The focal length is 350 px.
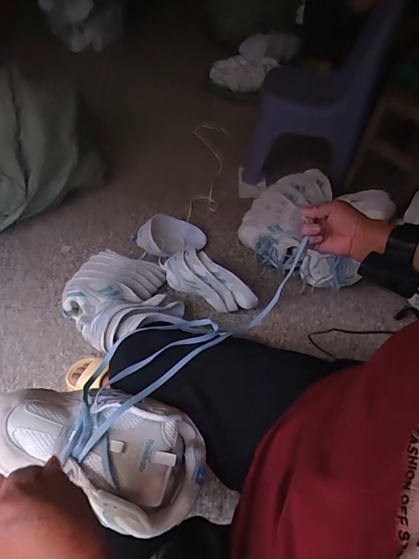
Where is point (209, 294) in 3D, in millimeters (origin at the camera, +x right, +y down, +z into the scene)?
(0, 41, 958)

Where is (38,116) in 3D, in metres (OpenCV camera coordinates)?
(-0.528, -0.505, 1.085)

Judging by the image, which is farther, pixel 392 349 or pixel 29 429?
pixel 29 429

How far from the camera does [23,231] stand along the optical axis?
118.5 cm

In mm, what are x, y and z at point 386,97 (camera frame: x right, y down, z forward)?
(504, -516, 988)

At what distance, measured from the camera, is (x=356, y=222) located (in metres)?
0.485

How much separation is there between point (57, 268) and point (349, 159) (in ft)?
4.131

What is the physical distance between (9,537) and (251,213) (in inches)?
38.90

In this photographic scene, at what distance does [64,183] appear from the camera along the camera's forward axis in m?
1.189

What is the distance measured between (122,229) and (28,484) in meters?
1.052

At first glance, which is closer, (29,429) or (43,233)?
(29,429)

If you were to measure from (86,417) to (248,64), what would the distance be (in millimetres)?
1701

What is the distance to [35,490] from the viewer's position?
241 millimetres

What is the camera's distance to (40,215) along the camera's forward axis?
1197 millimetres

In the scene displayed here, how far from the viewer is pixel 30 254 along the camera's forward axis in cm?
112.8

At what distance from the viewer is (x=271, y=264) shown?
1.076m

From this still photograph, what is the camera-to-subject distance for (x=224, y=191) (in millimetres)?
1358

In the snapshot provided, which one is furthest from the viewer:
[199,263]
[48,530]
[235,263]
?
[235,263]

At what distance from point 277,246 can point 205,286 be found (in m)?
0.262

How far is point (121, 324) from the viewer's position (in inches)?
32.30

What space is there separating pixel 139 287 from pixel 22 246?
18.69 inches

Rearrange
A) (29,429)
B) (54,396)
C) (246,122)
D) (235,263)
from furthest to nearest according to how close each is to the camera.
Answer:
(246,122), (235,263), (54,396), (29,429)

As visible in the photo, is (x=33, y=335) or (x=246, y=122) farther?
(x=246, y=122)
